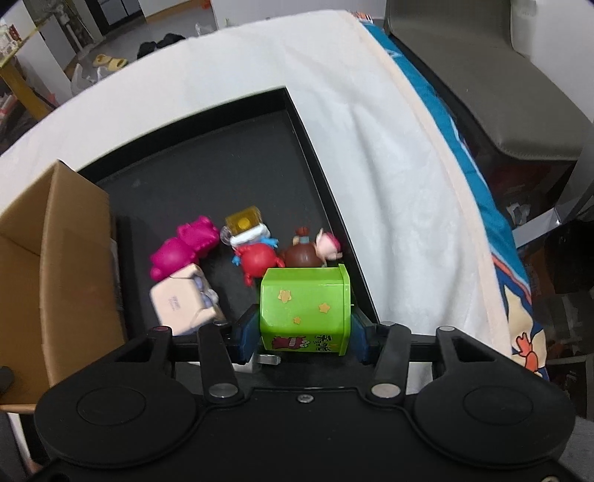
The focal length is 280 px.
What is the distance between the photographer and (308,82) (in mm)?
309

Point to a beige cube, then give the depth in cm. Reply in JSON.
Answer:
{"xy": [182, 300], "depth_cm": 17.0}

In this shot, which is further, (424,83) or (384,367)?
(424,83)

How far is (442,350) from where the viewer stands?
74mm

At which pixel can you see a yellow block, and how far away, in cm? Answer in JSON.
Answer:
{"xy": [244, 221], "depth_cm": 21.2}

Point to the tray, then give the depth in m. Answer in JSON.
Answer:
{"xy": [207, 166], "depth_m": 0.260}

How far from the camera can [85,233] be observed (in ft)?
0.551

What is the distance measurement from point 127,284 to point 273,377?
15.9 centimetres

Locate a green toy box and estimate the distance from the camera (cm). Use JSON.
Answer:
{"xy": [306, 307], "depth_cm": 12.5}

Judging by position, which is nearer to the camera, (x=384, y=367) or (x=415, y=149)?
(x=384, y=367)

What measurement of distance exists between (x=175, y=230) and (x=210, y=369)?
20.1 centimetres

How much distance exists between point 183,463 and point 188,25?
226.8cm

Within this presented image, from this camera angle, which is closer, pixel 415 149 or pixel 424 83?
pixel 415 149

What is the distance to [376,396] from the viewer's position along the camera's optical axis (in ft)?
0.179

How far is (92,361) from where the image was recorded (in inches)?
5.28

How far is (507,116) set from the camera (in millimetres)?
306

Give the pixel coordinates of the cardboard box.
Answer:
(55, 267)

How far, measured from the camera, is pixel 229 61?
354 mm

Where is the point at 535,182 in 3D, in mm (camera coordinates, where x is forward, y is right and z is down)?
(467, 538, -148)

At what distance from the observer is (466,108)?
1.035 ft

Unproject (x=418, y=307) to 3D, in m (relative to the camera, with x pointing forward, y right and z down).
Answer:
(0.192, 0.085, 0.046)

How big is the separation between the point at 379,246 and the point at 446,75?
356mm

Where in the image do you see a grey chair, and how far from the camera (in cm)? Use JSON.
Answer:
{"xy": [501, 84], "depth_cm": 35.1}
